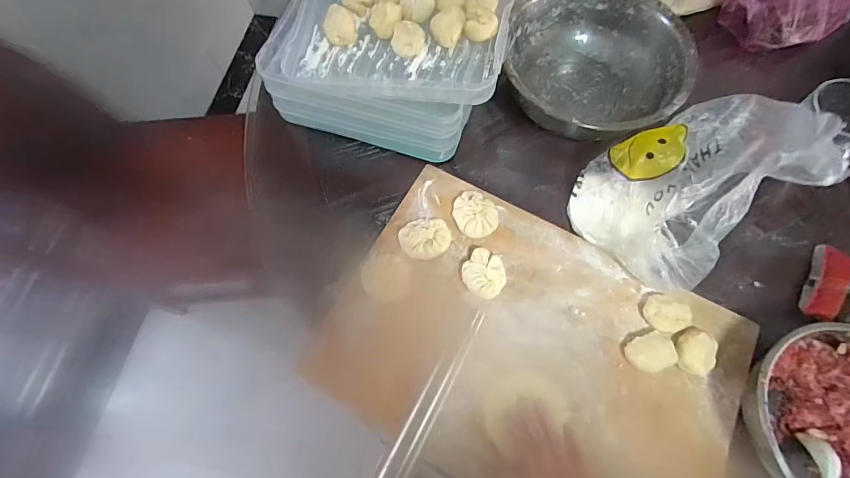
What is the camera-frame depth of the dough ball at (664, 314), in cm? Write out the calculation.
Edge pixels: (641, 313), (692, 313)
True span parallel to the image plane ≈ 6.5 cm
Span in the image = 692 - 641 = 51 px
Focal length ≈ 400 px
Distance = focal length * true span / span in the image = 400 * 6.5 / 51 = 51.0 cm
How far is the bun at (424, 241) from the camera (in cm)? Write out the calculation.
Edge pixels: (397, 239), (452, 239)
True span parallel to the image plane ≈ 7.6 cm
Span in the image = 452 - 397 = 55 px
Distance = focal length * true span / span in the image = 400 * 7.6 / 55 = 55.3 cm
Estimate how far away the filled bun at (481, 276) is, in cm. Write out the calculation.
Edge pixels: (483, 248), (483, 299)
True span parallel to the image plane ≈ 6.9 cm
Span in the image = 299 - 248 = 51 px
Distance = focal length * true span / span in the image = 400 * 6.9 / 51 = 54.1 cm
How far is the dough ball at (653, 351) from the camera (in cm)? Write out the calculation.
Edge pixels: (625, 357), (672, 341)
True span parallel to the image plane ≈ 6.3 cm
Span in the image = sqrt((672 - 625)^2 + (357 - 341)^2) = 50 px
Distance = focal length * true span / span in the image = 400 * 6.3 / 50 = 50.4 cm
